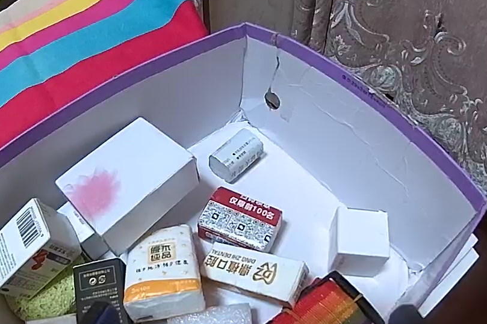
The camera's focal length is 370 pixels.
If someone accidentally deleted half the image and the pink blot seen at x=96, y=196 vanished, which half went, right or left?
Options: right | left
left
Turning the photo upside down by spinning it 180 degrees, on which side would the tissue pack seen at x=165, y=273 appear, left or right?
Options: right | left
right
